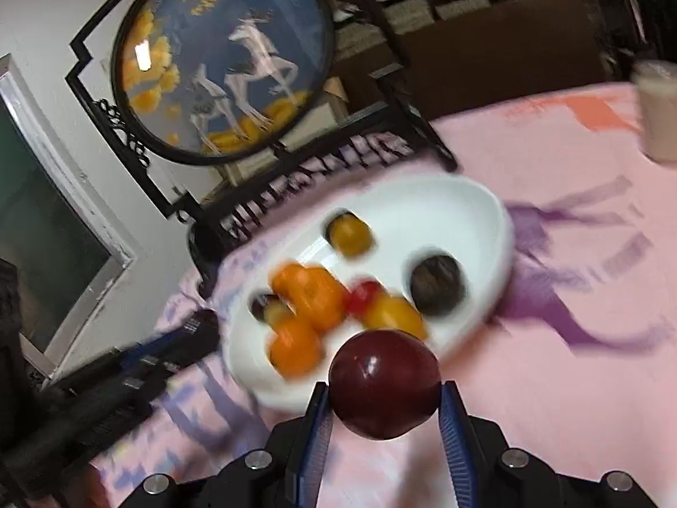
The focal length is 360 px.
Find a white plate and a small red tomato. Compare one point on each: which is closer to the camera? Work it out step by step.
White plate: at (417, 215), depth ≈ 33.4 cm
Small red tomato: at (365, 291), depth ≈ 25.1 cm
Depths: 25.1 < 33.4
Closer to the camera: small red tomato
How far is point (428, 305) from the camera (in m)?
0.23
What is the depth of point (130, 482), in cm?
26.9
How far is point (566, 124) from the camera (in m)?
0.36
